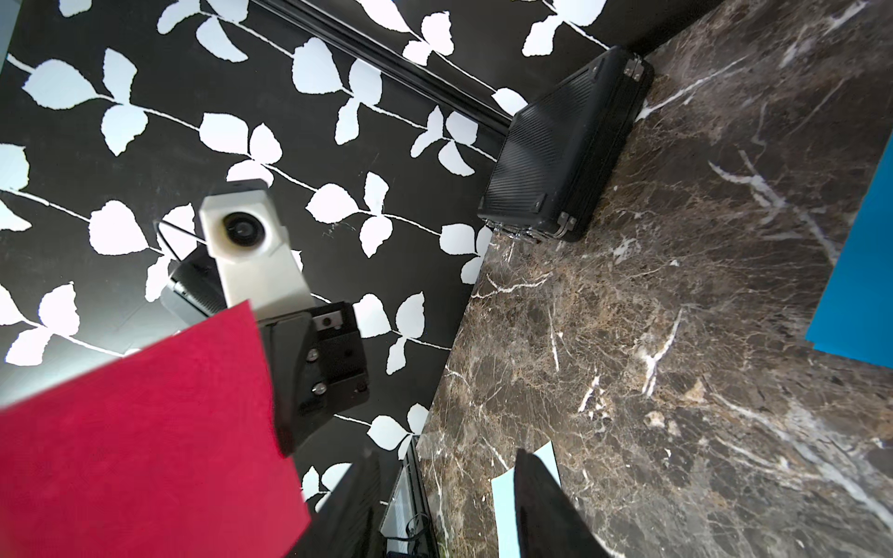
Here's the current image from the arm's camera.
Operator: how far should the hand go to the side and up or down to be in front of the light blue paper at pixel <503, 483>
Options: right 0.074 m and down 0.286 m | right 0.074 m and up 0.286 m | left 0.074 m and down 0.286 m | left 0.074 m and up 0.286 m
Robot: right 0.074 m and down 0.286 m
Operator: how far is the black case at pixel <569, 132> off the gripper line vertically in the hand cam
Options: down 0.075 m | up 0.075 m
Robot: up 0.075 m
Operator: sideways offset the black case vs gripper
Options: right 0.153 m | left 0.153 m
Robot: right 0.153 m
